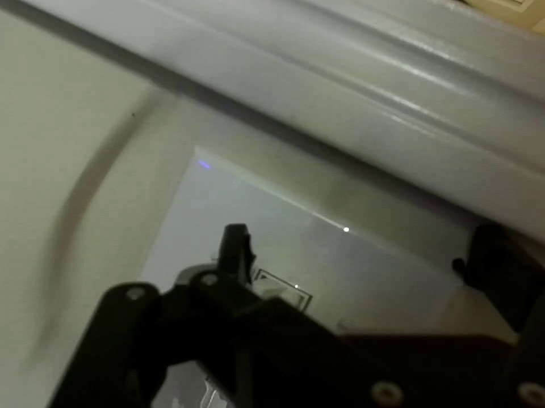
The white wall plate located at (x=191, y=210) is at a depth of 0.184 m.
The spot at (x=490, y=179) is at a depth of 0.147 m.
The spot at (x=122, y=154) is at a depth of 0.192 m.
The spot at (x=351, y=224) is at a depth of 0.170 m.
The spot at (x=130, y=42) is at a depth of 0.175 m.
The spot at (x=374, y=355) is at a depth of 0.086 m.
